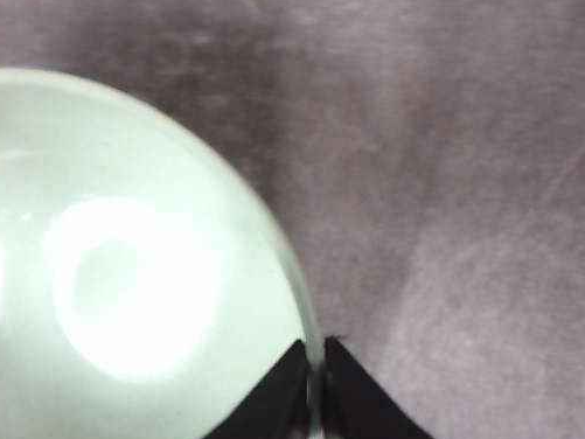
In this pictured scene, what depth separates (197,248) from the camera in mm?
182

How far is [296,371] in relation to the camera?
4.15 inches

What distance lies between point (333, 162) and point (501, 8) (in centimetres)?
6.5

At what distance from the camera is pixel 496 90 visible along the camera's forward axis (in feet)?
0.502

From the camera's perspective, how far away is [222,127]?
0.170 meters

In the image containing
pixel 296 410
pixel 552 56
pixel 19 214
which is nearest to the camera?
pixel 296 410

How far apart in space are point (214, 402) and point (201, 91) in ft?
0.326

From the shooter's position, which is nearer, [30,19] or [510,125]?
[510,125]

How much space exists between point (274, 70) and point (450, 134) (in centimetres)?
5.7

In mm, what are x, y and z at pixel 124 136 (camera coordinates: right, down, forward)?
(-44, -22, 140)

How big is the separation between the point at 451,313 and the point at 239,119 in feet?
0.294

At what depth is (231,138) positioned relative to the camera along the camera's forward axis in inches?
6.68

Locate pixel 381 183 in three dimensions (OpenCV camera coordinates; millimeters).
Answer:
(27, -11, 162)

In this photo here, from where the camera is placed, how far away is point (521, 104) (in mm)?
152

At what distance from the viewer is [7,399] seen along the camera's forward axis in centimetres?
17.4

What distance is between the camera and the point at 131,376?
0.622 ft

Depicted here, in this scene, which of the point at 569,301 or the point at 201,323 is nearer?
the point at 569,301

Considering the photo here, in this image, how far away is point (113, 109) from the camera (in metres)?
0.126

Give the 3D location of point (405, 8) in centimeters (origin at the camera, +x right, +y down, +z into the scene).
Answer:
(3.3, -6.2, 15.6)

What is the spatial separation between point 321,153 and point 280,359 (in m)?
0.073

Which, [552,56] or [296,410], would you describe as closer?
[296,410]

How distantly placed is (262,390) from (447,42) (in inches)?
4.46

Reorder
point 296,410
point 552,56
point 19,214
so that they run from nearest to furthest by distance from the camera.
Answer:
point 296,410 < point 552,56 < point 19,214
